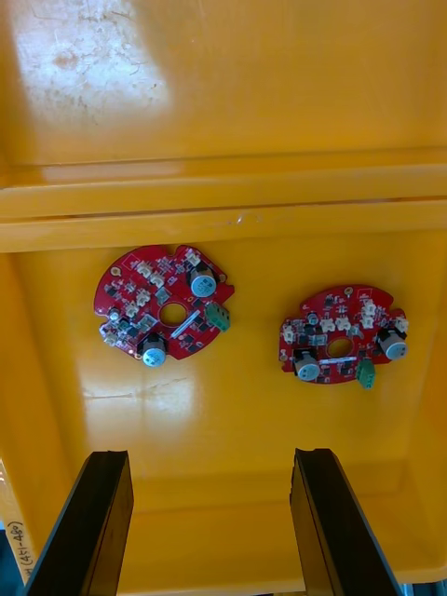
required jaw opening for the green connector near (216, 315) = 1.9 centimetres.
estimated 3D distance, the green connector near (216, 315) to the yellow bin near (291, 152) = 11.4 centimetres.
